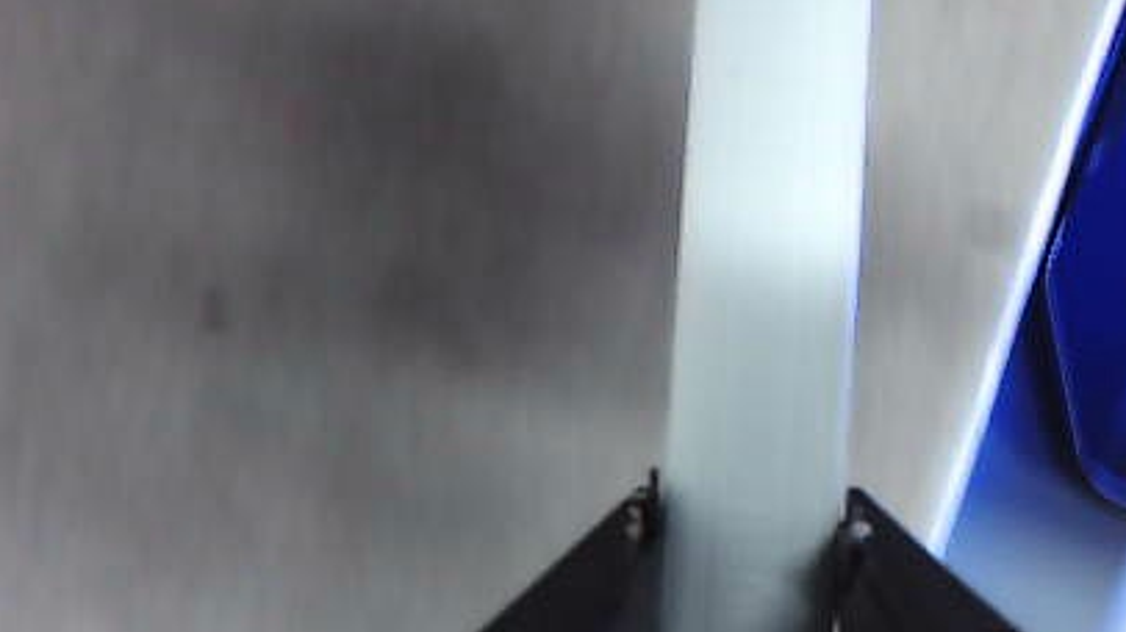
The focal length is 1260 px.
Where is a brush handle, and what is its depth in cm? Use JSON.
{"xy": [780, 167], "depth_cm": 11.6}
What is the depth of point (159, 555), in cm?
26.5
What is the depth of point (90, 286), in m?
0.26
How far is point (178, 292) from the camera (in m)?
0.26
